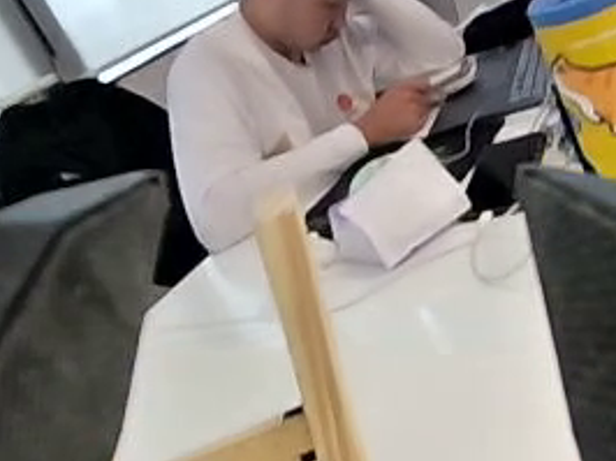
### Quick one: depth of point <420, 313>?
622 mm

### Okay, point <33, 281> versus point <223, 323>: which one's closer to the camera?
point <33, 281>

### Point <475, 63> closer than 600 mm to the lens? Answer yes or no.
no

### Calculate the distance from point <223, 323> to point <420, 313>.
251 mm

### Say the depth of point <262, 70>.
1148 mm

